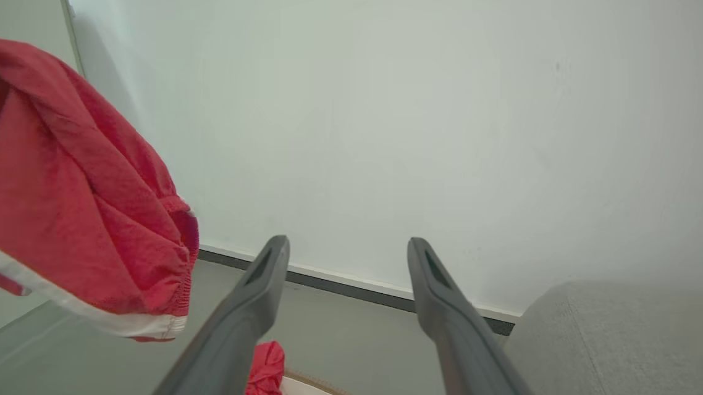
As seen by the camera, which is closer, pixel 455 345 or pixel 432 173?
pixel 455 345

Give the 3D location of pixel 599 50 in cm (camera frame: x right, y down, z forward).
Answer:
(39.8, -23.7, 48.6)

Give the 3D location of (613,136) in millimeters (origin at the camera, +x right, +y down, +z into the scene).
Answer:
(453, -106, 514)

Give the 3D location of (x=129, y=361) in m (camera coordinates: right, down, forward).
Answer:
(-0.494, 0.364, 0.624)

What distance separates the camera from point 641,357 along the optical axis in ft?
0.850

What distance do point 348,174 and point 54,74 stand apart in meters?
0.566

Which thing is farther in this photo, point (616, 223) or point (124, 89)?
point (124, 89)

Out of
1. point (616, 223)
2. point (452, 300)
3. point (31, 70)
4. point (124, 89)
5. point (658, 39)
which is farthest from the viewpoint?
point (124, 89)

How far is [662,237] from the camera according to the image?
53.1 centimetres

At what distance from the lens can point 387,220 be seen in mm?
719

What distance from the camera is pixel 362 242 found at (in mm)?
764

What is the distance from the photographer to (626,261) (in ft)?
1.857

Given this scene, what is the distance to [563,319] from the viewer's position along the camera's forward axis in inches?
13.56

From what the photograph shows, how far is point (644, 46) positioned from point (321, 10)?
0.552 meters

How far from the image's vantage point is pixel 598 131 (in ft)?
1.706

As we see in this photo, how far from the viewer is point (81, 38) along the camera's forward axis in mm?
851

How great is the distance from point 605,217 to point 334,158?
56.1cm

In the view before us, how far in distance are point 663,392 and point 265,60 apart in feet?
2.633

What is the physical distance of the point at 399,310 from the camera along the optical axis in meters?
0.790

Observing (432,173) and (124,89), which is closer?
(432,173)

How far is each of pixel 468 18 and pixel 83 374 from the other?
1.036m

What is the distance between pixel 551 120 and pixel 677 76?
0.614ft

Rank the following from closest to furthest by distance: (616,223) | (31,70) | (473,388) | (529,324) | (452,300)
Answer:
1. (473,388)
2. (452,300)
3. (31,70)
4. (529,324)
5. (616,223)
